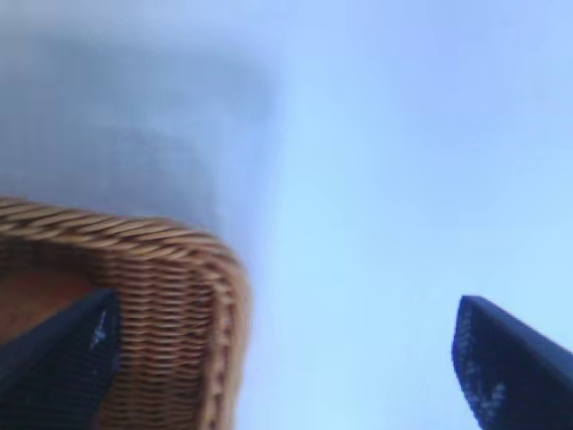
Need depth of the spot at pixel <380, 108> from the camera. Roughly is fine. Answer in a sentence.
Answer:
In camera coordinates, the spot at pixel <380, 108> has a depth of 283 mm.
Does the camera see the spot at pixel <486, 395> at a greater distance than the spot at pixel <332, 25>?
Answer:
No.
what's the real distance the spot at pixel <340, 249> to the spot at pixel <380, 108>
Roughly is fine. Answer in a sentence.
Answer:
Measured point to point, the spot at pixel <340, 249> and the spot at pixel <380, 108> are 91 mm apart.
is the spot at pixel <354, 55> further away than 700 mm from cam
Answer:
No.
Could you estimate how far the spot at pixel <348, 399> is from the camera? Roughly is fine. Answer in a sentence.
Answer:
Measured from the camera, the spot at pixel <348, 399> is 304 mm away.
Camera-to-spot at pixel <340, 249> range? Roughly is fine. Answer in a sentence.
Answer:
The spot at pixel <340, 249> is at a depth of 292 mm.
